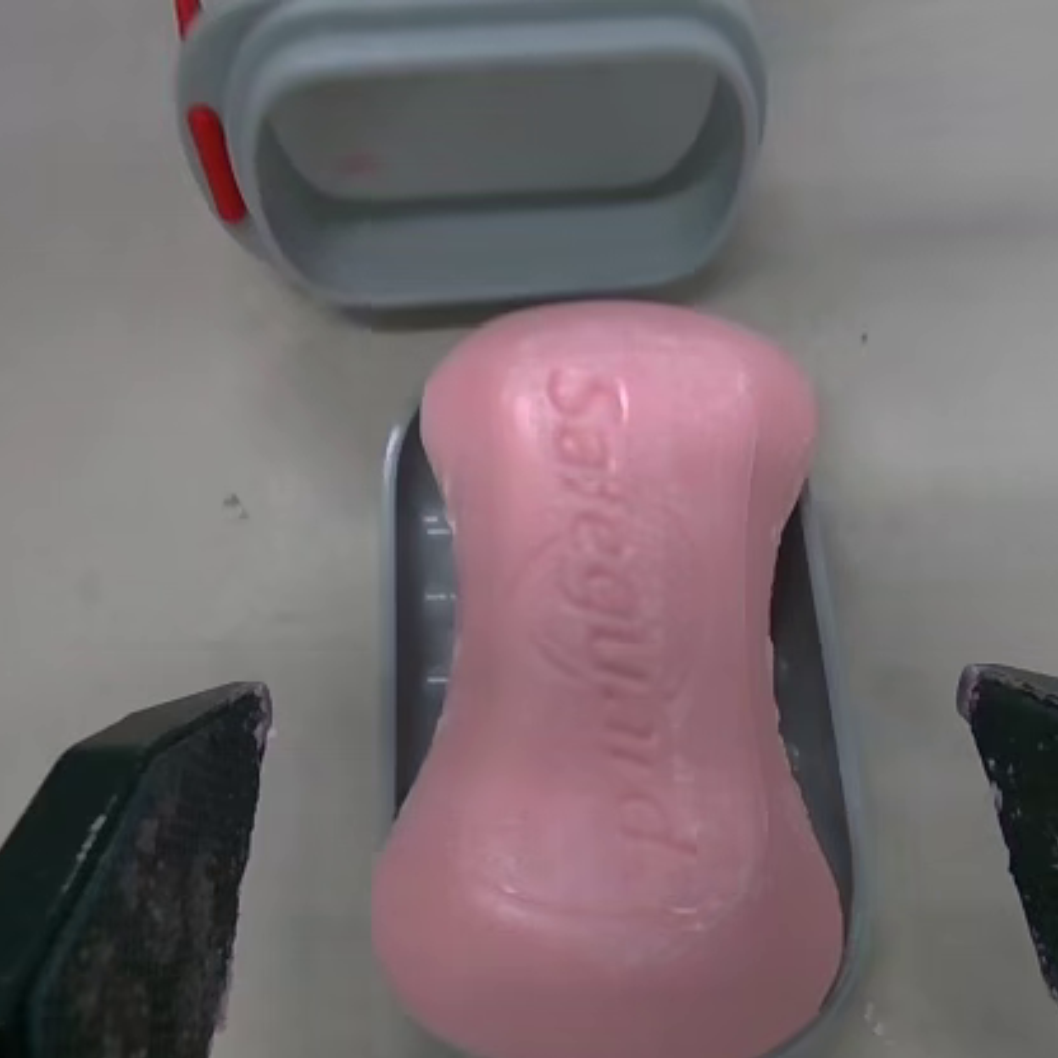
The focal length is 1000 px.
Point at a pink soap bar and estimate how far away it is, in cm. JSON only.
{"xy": [611, 901], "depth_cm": 9.9}
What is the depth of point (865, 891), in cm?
11.9
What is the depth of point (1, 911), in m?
0.060
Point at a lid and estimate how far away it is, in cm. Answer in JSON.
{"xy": [598, 189], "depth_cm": 14.7}
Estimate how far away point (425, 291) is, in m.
0.151
